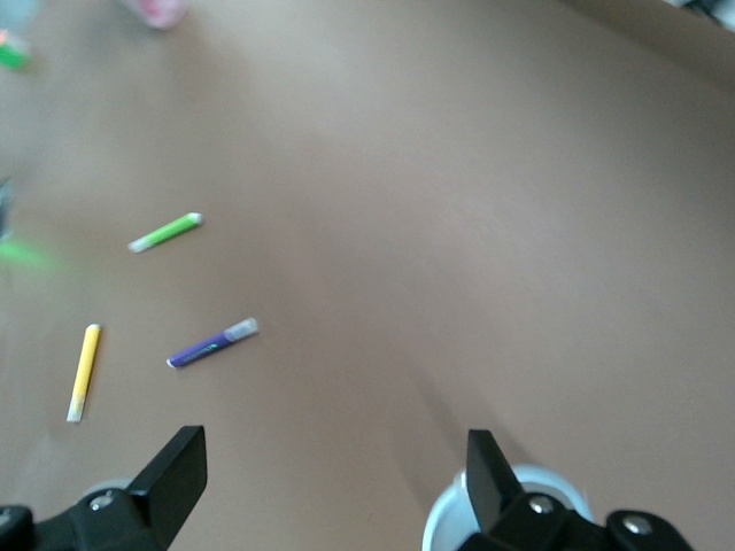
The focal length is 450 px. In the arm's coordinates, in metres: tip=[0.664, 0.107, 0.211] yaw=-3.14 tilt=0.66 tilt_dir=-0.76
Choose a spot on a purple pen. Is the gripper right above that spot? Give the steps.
Purple pen: at (246, 327)
Where the gripper would land: (488, 429)
Gap right in the picture ≈ -0.252 m
Gap up in the picture ≈ 0.107 m
Picture right, in the arm's axes = (cos(yaw), sin(yaw)) = (cos(-3.14), sin(-3.14)) = (-1.000, -0.002)
Picture up, in the arm's axes = (-sin(yaw), cos(yaw)) = (0.002, -1.000)
Move = gap right × picture right + gap up × picture up = -0.252 × (-1.000, -0.002) + 0.107 × (0.002, -1.000) = (0.252, -0.106) m
Goal = tip + move = (0.664, 0.107) + (0.252, -0.106) = (0.916, 0.001) m
Length of the move = √(0.252² + (-0.106)²) = 0.273 m
Lined up (within 0.02 m)? 0.273 ≥ 0.02, so no
